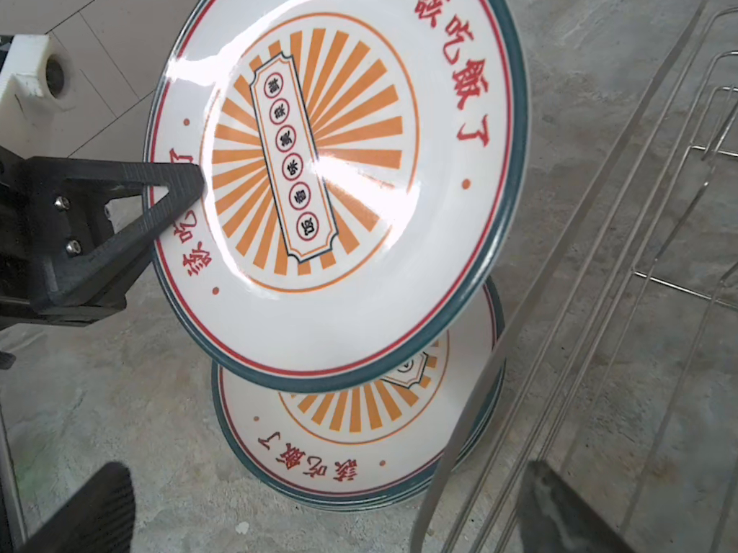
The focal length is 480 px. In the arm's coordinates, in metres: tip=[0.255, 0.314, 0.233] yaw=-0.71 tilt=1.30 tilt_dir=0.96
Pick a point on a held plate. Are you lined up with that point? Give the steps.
Held plate: at (342, 152)
Spot straight below the gripper: below the picture
Error right in the picture ≈ 0.009 m
Error up in the picture ≈ 0.125 m
Picture right, in the arm's axes = (cos(yaw), sin(yaw)) = (cos(-0.71), sin(-0.71)) = (0.758, -0.652)
Picture up, in the arm's axes = (-sin(yaw), cos(yaw)) = (0.652, 0.758)
Move = error right · picture right + error up · picture up = 0.009 · (0.758, -0.652) + 0.125 · (0.652, 0.758) = (0.088, 0.089) m
Goal = tip + move = (0.255, 0.314) + (0.088, 0.089) = (0.343, 0.403) m
Distance to move = √(0.088² + 0.089²) = 0.125 m
Lined up (within 0.02 m)? 0.125 ≥ 0.02, so no
